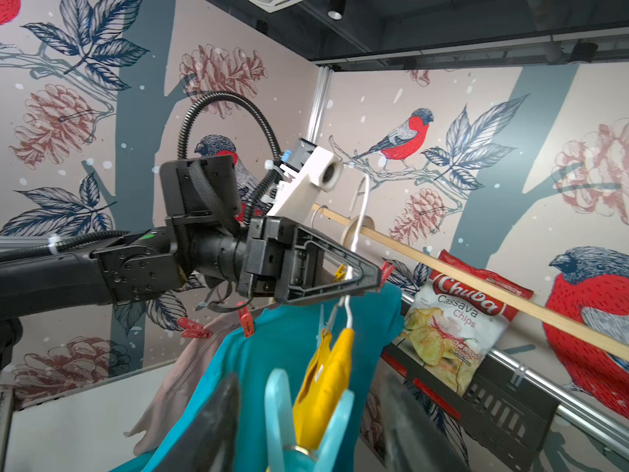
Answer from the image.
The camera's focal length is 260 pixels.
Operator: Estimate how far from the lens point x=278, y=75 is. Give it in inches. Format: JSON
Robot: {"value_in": 31.0}
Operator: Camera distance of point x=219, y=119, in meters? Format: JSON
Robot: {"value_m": 0.722}
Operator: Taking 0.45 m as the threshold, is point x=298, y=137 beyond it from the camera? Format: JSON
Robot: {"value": true}
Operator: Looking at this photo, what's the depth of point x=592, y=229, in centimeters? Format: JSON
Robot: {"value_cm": 47.7}
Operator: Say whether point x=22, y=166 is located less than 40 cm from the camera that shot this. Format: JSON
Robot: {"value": false}
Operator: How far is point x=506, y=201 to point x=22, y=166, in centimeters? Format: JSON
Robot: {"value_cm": 98.4}
